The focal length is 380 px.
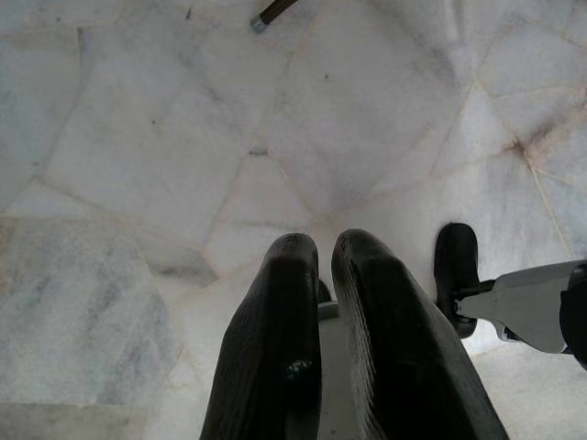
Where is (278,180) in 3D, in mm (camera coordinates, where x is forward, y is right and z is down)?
(657, -33, -76)

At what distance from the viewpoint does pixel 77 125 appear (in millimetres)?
661

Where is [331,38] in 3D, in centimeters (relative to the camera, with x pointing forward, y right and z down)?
(66.1, 6.2, -33.2)

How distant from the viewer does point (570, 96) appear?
0.667m

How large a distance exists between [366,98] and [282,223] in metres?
0.268

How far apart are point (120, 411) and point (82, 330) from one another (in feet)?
0.517

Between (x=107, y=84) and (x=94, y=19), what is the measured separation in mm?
125

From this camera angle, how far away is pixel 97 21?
0.668 m

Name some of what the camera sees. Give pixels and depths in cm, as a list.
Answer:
- pale tiled floor (183, 137): 65.9 cm

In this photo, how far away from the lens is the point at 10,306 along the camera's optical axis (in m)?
0.652

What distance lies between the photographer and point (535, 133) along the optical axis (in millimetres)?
663

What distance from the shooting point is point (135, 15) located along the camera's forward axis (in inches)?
26.35

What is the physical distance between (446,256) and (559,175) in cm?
26.2

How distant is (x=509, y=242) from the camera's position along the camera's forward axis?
65.7 centimetres

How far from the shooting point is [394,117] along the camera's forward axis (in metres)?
0.659
